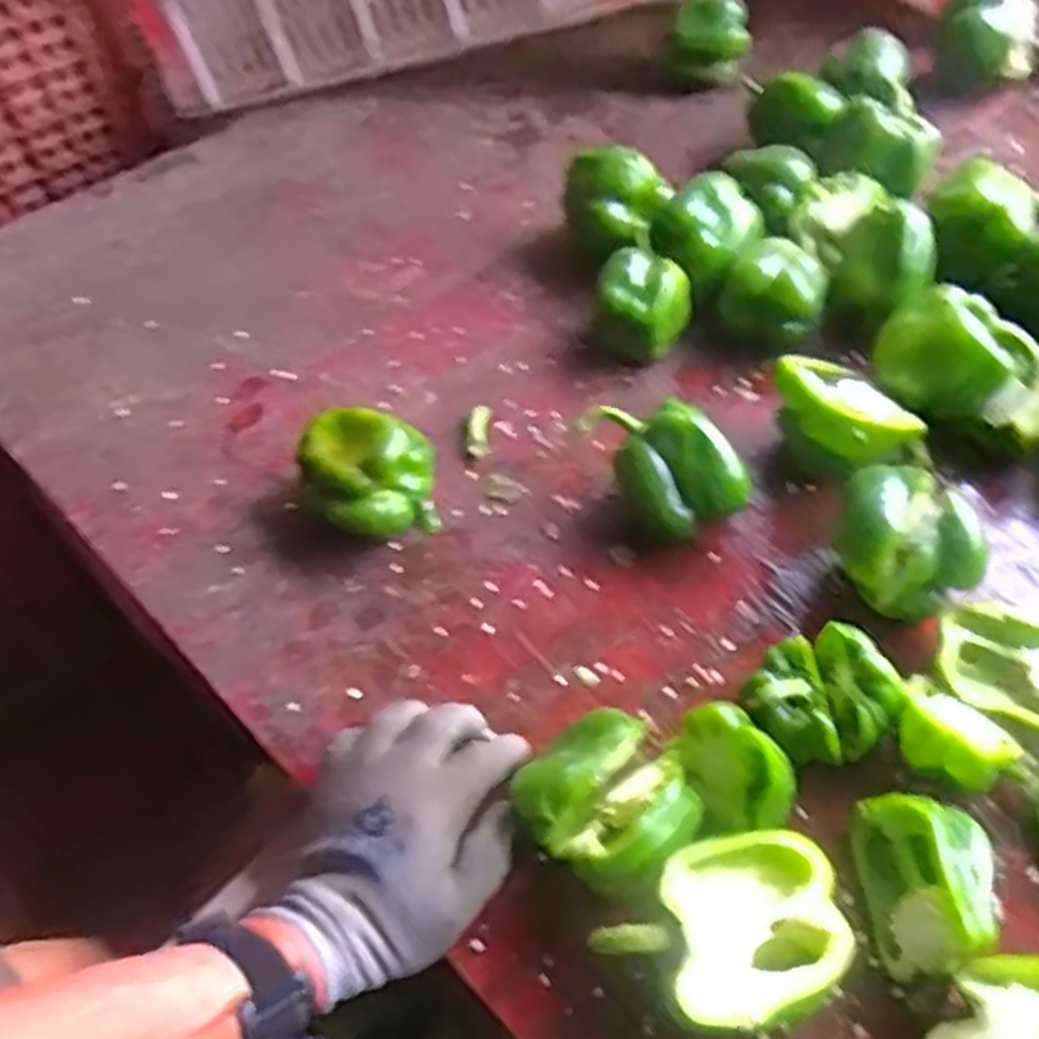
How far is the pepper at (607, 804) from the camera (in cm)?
47.6
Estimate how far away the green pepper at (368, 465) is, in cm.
61.2
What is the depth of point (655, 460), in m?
0.57
